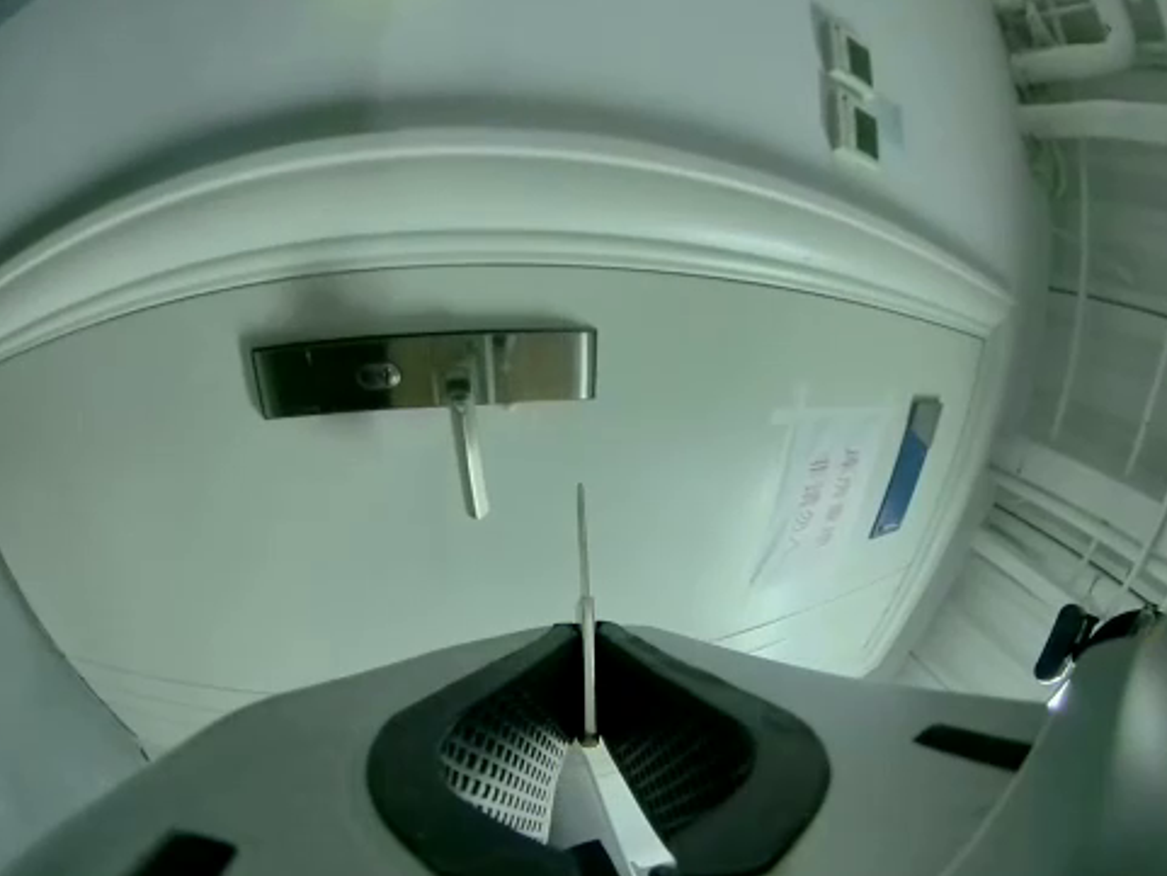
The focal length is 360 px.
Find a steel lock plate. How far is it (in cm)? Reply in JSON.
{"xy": [425, 374], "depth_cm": 31.3}
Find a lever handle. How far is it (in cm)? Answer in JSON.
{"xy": [471, 462], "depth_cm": 29.7}
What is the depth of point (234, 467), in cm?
30.4
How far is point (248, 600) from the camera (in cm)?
35.8
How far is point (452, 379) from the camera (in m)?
0.28
